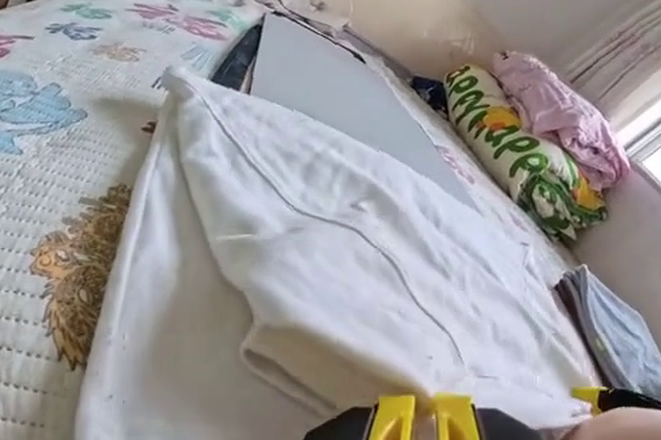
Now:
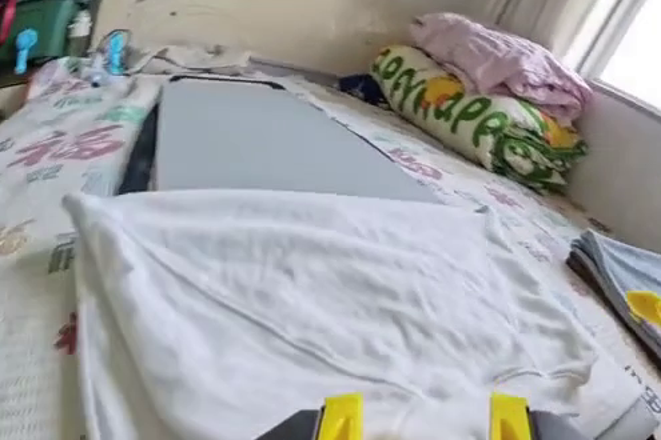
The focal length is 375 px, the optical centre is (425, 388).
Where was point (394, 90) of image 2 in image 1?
[458, 104]
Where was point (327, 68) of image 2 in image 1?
[407, 63]
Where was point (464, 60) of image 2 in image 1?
[530, 100]
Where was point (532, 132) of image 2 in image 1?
[564, 183]
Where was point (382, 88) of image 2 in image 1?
[448, 99]
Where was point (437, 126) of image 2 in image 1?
[483, 147]
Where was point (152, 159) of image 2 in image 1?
[251, 61]
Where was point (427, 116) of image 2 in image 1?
[478, 136]
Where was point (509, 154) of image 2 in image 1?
[537, 194]
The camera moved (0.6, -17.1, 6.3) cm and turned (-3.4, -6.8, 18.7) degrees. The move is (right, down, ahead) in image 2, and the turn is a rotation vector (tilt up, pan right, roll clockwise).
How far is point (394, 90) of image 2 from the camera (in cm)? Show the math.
Same point in image 1: (458, 104)
Lens distortion: too large to triangulate
Depth ≈ 206.8 cm
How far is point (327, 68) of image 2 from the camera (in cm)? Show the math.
Same point in image 1: (407, 63)
Lens distortion: too large to triangulate
Depth ≈ 225.6 cm
